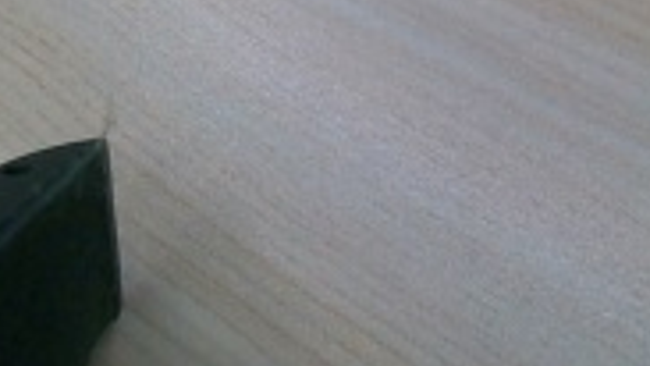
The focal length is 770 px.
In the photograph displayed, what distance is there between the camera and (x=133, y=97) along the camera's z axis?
0.114 metres

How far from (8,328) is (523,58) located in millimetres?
77

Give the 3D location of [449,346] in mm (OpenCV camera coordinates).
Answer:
(16, 20, 97)

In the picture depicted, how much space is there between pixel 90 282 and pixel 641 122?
0.075 meters

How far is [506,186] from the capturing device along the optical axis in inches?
4.08

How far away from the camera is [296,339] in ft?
0.324

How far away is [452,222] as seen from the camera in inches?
4.04

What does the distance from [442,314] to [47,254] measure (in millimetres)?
48

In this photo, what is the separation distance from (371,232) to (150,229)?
0.029 meters

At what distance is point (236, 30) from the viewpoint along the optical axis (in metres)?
0.117

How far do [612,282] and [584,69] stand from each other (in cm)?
3.2

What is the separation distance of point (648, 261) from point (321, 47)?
55 millimetres

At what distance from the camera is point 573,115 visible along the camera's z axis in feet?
0.351

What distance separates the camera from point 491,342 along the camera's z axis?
0.096 meters

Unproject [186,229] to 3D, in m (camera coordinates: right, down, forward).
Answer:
(-0.018, 0.006, 0.106)

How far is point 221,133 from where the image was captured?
0.363 feet

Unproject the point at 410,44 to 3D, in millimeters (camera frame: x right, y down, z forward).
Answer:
(13, -21, 114)

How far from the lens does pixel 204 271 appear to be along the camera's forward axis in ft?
0.339
